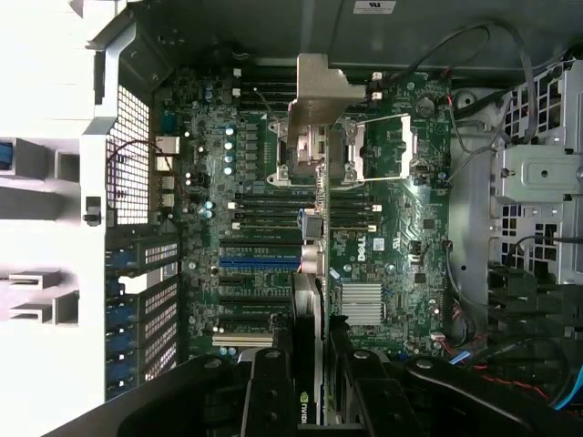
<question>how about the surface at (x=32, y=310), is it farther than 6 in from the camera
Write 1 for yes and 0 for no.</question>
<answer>1</answer>
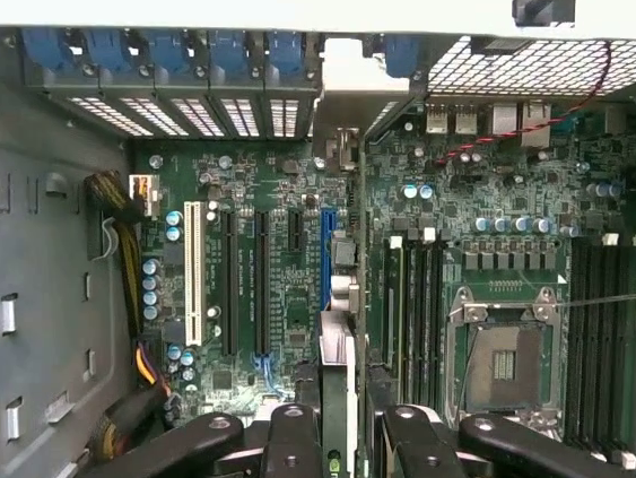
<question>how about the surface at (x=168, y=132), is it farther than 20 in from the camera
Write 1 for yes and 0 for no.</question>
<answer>0</answer>
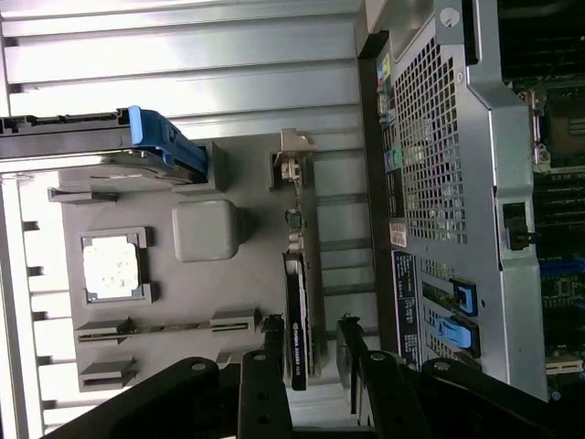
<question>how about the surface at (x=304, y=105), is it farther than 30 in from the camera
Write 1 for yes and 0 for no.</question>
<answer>0</answer>
